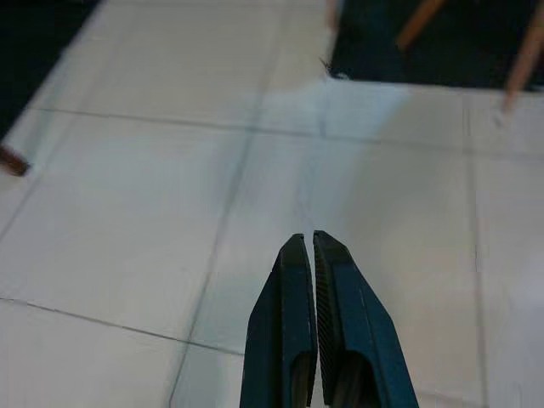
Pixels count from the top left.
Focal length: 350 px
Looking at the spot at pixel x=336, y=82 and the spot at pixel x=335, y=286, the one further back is the spot at pixel x=336, y=82.
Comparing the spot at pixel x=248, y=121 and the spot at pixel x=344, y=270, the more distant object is the spot at pixel x=248, y=121.
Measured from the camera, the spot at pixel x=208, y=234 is 80.2 cm away.
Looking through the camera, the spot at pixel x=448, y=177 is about 81.1 cm away.
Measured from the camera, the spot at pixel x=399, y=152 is 84.5 cm away.
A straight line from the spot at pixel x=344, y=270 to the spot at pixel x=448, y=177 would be 83.5 cm long.
